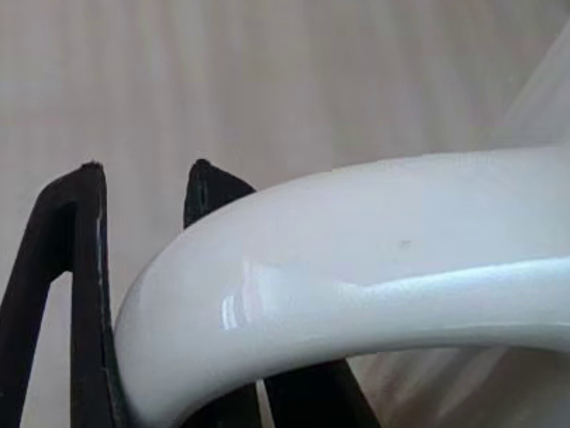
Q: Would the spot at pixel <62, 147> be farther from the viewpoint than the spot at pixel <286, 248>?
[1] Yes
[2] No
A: 1
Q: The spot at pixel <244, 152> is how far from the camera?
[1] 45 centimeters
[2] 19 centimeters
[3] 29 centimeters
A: 2
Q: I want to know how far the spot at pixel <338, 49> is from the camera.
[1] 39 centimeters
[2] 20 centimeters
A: 2
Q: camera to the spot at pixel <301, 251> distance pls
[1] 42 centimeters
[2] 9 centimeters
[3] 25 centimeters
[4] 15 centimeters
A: 2
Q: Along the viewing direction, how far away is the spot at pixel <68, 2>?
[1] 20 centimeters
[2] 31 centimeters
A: 1
